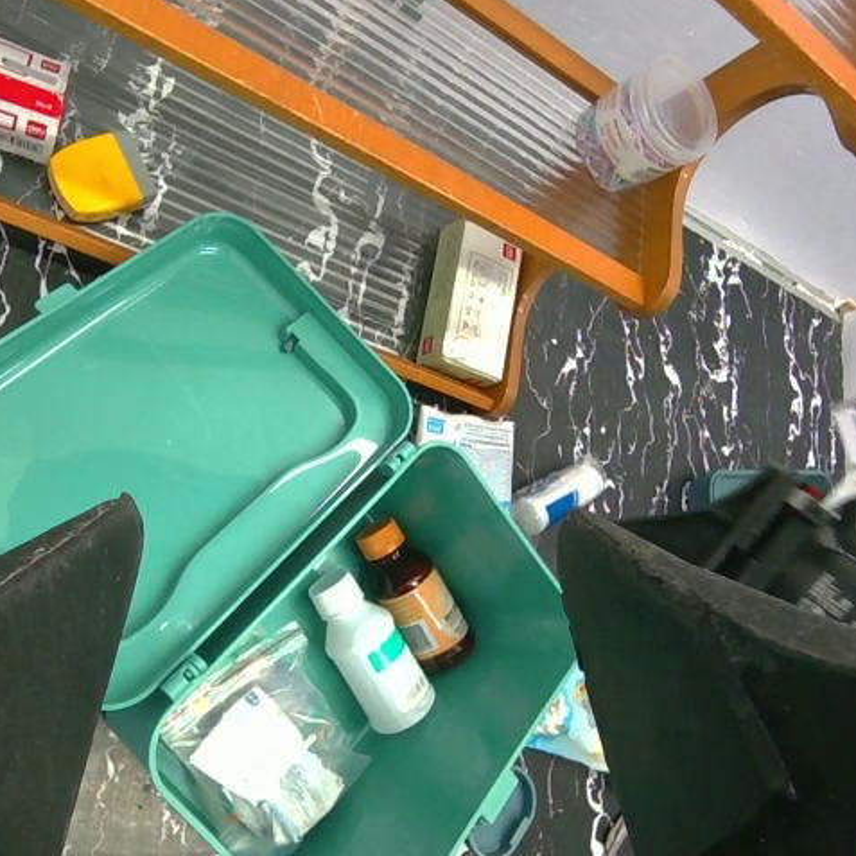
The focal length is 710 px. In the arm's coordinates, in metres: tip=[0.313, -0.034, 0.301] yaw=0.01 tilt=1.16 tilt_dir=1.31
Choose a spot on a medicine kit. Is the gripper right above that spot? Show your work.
Medicine kit: at (196, 384)
Spot straight below the gripper: (82, 556)
Error right in the image ≈ 0.033 m
Error up in the image ≈ 0.085 m
Image right, in the arm's axes = (cos(yaw), sin(yaw)) = (cos(0.01), sin(0.01)) = (1.000, 0.010)
Image up, in the arm's axes = (-sin(yaw), cos(yaw)) = (-0.010, 1.000)
Move = error right × image right + error up × image up = 0.033 × (1.000, 0.010) + 0.085 × (-0.010, 1.000) = (0.032, 0.085) m
Target = tip + move = (0.313, -0.034) + (0.032, 0.085) = (0.345, 0.051) m
Length of the move = √(0.032² + 0.085²) = 0.091 m
Lined up (within 0.02 m)? 0.091 ≥ 0.02, so no
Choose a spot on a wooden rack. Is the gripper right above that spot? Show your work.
Wooden rack: at (855, 49)
Spot straight below the gripper: (82, 556)
Error right in the image ≈ 0.267 m
Error up in the image ≈ 0.231 m
Image right, in the arm's axes = (cos(yaw), sin(yaw)) = (cos(0.01), sin(0.01)) = (1.000, 0.010)
Image up, in the arm's axes = (-sin(yaw), cos(yaw)) = (-0.010, 1.000)
Move = error right × image right + error up × image up = 0.267 × (1.000, 0.010) + 0.231 × (-0.010, 1.000) = (0.265, 0.234) m
Target = tip + move = (0.313, -0.034) + (0.265, 0.234) = (0.578, 0.200) m
Length of the move = √(0.265² + 0.234²) = 0.354 m
Lined up (within 0.02 m)? 0.354 ≥ 0.02, so no
